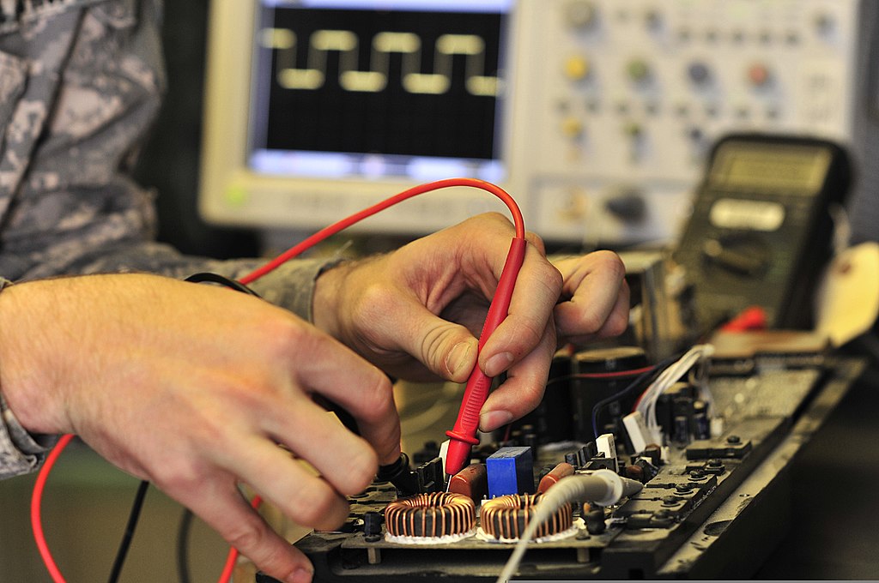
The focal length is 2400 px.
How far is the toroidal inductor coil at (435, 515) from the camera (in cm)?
74.4
